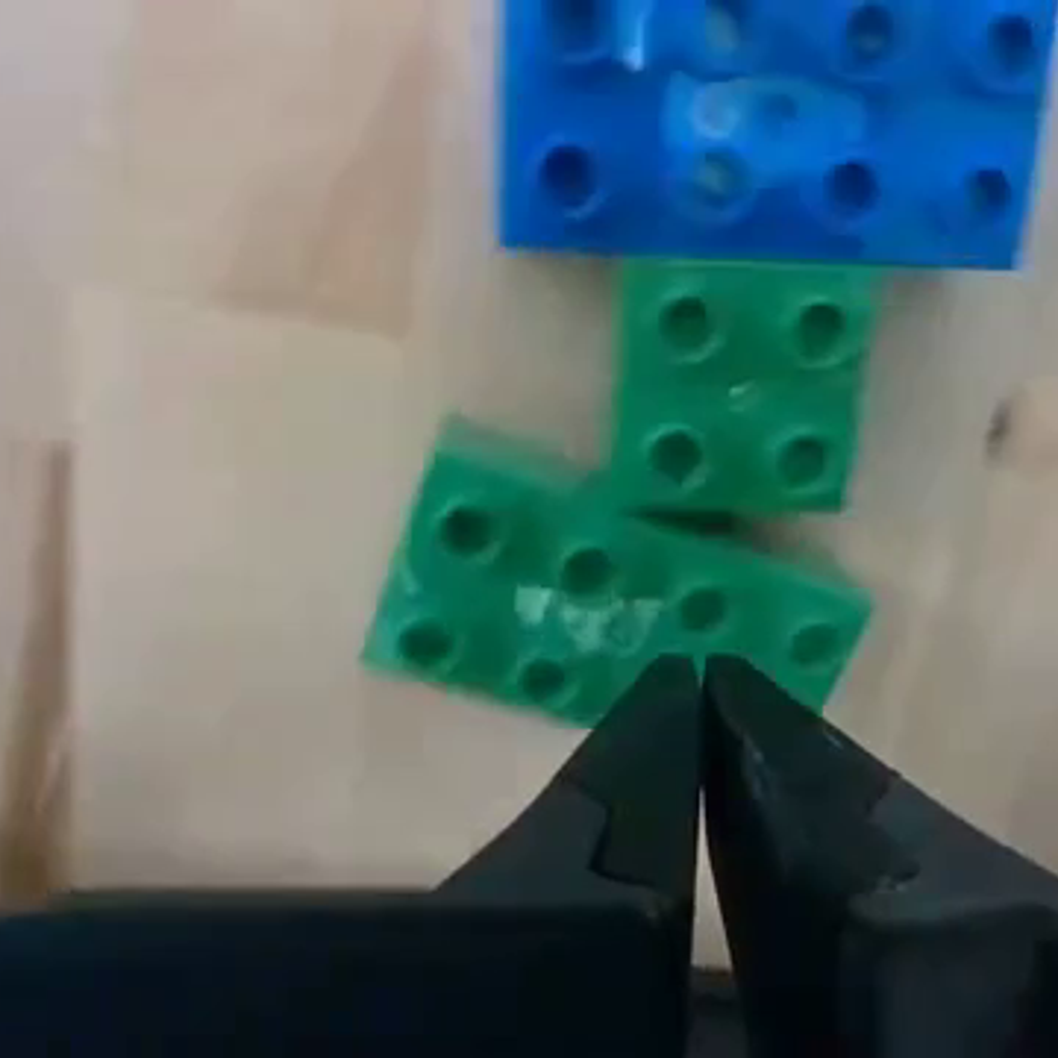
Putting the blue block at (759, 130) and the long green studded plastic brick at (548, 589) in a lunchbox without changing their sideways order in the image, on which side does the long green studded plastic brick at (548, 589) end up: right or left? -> left
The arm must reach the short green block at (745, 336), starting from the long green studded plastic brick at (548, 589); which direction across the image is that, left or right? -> right
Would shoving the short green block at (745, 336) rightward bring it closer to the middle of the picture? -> no
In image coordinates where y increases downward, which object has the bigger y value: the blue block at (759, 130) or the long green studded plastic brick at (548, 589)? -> the long green studded plastic brick
